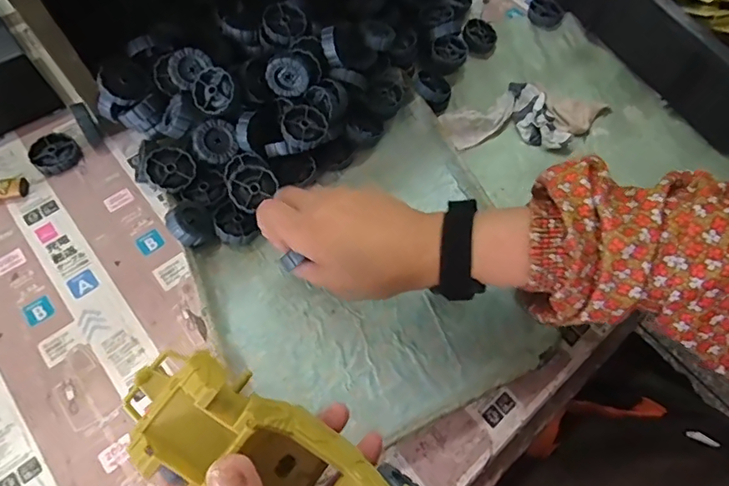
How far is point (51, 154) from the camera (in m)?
0.45
